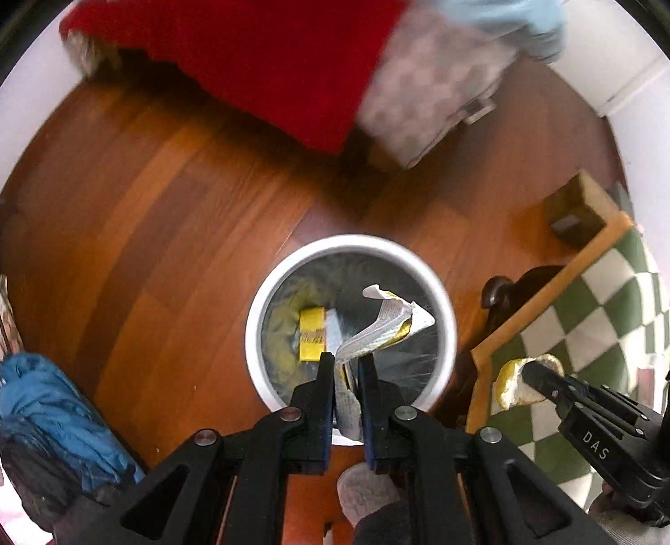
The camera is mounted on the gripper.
| estimated depth of pixel (406, 122) | 0.39 m |
| dist the cardboard box seen at (575, 210) to the yellow carton seen at (312, 336) | 0.86 m |
| Euclidean distance pixel (406, 122) to the white round trash bin seen at (447, 316) | 0.31 m |
| measured depth of pixel (298, 284) | 0.36 m |
